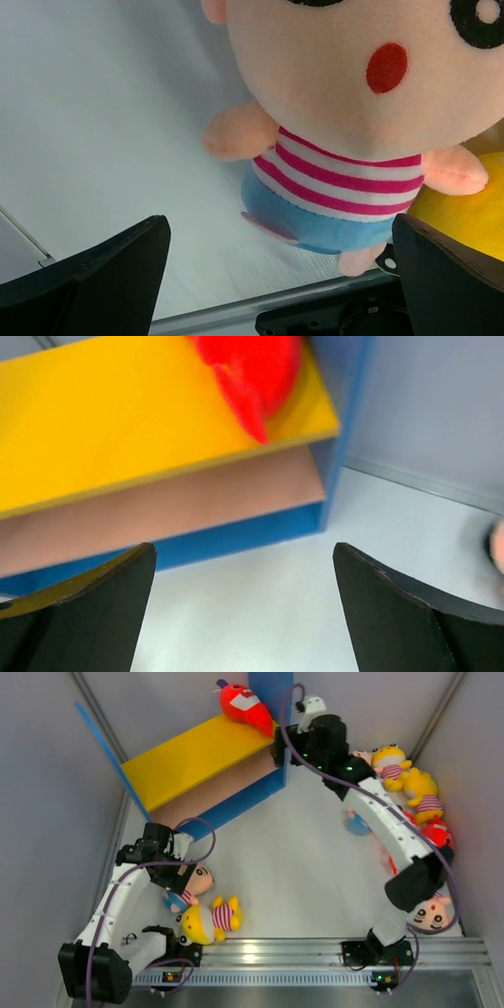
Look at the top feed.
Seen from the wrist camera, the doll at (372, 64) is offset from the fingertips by 3cm to the right.
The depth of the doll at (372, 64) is 11cm.
